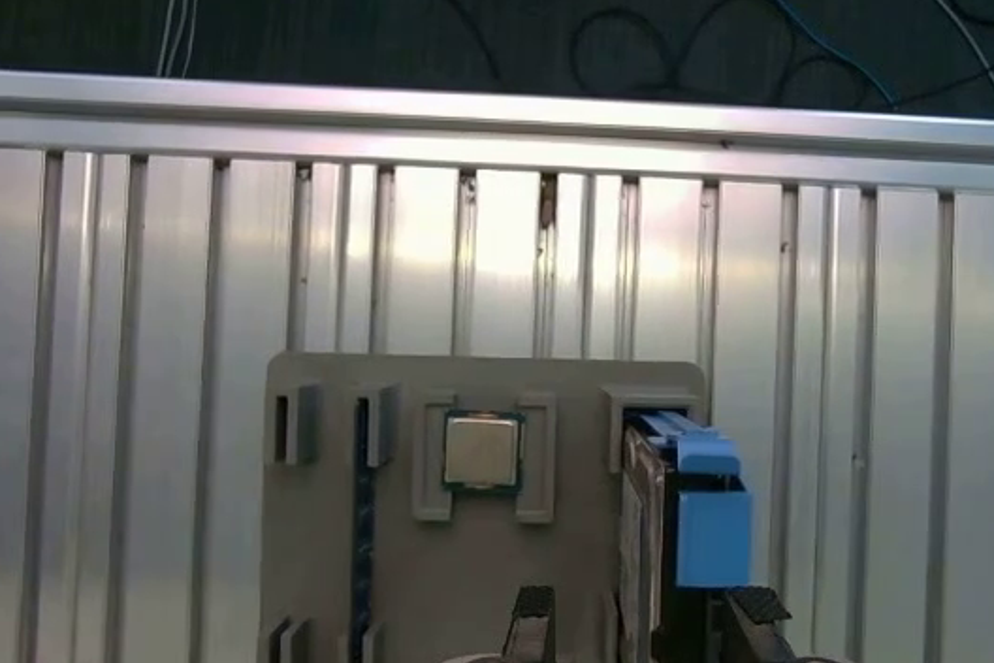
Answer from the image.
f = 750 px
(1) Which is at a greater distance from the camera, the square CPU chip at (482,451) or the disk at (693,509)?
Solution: square CPU chip
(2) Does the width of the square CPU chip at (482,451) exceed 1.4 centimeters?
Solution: Yes
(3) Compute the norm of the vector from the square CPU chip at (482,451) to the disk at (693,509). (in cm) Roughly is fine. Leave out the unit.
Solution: 16
